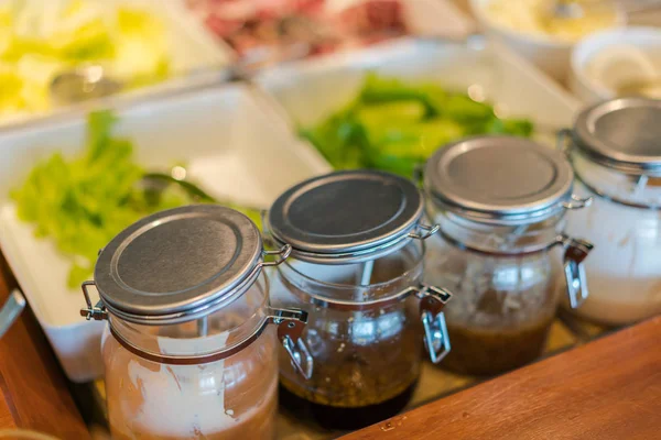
the jar clamp latch at column 434, row 320 measured length = 4.4 cm
the glass jar at column 357, row 294 aperture needed = 10.2 cm
the clear glass jar body at column 355, row 338 grip opening = 9.9 cm
true length of the glass jar at column 357, row 294 = 14.7 cm
real distance the glass jar at column 357, row 294 to the metal lid at column 177, row 264 = 10.5 cm
the metal lid at column 177, row 264 long side = 8.9 cm
